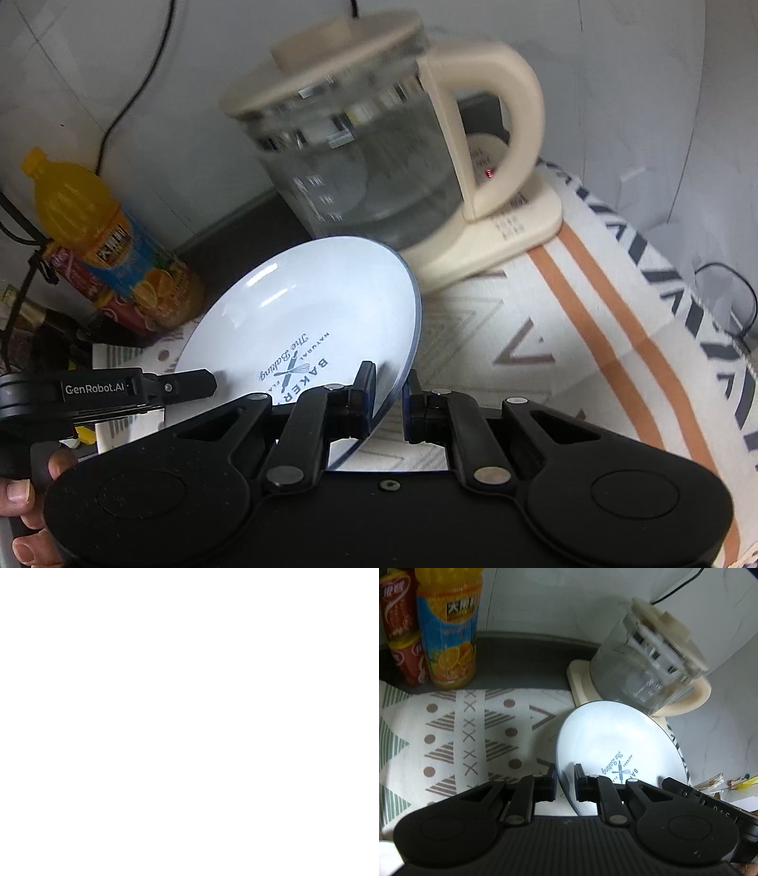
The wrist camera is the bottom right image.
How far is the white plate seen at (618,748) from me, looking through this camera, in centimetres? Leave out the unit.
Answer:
19.9
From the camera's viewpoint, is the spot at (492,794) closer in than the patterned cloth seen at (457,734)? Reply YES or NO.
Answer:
YES.
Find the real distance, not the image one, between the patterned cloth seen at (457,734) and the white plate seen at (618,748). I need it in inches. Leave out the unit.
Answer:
8.2
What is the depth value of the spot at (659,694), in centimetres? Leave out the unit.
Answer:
21.5
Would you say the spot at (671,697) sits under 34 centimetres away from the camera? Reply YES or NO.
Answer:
YES.
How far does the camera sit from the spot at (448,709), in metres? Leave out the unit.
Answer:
0.211
